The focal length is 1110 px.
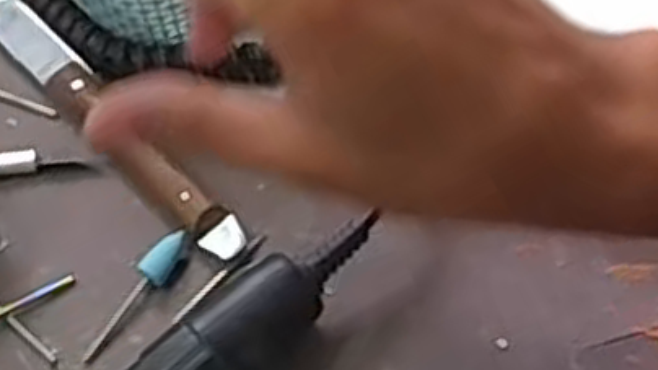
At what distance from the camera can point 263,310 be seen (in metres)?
0.33

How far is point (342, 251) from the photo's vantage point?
0.35m

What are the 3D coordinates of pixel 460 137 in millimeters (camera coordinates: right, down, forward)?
(30, -11, 259)

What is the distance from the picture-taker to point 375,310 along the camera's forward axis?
358mm

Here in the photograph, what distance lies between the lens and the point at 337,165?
0.910ft

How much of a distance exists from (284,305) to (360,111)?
0.09 metres

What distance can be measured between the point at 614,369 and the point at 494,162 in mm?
112

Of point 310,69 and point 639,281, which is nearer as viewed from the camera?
point 310,69

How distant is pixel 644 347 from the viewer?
347 millimetres

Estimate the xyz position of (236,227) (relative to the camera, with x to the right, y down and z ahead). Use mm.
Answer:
(-31, 14, 370)

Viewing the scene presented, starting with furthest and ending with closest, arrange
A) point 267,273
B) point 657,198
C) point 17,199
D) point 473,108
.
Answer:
point 17,199 → point 267,273 → point 657,198 → point 473,108

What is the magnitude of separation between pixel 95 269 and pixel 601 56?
18.2 centimetres

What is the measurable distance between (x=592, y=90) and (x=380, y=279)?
11.7cm

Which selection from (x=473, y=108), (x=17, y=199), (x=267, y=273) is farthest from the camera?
(x=17, y=199)

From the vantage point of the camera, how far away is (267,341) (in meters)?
0.33

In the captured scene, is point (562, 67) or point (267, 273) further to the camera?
point (267, 273)

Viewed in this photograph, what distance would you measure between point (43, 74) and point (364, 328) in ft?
0.51

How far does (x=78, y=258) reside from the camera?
1.220 feet

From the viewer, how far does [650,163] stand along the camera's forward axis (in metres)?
0.28

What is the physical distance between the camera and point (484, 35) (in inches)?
10.35

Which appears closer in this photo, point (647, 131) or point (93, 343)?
point (647, 131)

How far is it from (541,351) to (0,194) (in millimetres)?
191

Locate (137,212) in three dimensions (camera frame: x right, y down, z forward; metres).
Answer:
(-0.066, 0.009, 0.381)
